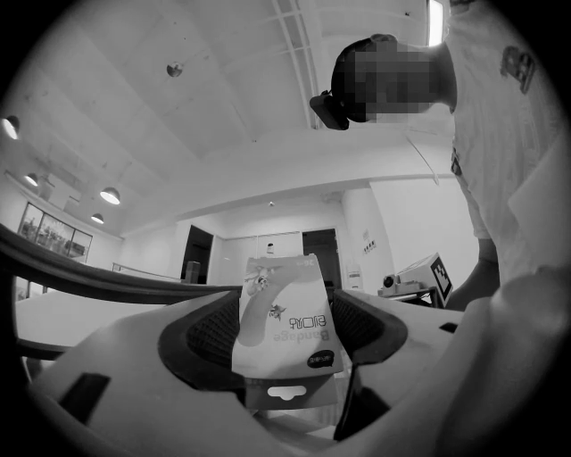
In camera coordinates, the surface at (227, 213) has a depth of 4.71 m.
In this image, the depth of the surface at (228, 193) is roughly 2.25 m.
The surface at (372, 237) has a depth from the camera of 1.86 m.
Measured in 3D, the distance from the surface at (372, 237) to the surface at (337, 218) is 2.04 m.
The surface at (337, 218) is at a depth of 3.84 m.
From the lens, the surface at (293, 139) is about 2.34 m away.
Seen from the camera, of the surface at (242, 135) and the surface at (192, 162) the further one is the surface at (192, 162).
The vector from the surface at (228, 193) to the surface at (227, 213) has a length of 2.71 m.
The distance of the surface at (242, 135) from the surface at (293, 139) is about 1.20 m.
